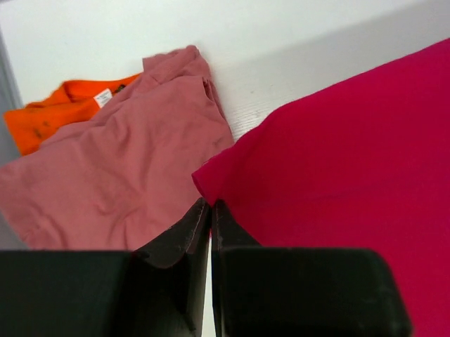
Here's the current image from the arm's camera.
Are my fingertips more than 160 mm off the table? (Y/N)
Y

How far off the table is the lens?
363 mm

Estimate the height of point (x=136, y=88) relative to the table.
47 mm

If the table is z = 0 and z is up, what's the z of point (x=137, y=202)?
27 mm

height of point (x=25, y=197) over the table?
66 mm

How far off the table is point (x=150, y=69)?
42 mm

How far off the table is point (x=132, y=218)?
33 mm

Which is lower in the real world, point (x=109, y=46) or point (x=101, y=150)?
point (x=109, y=46)

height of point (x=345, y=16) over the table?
0 mm

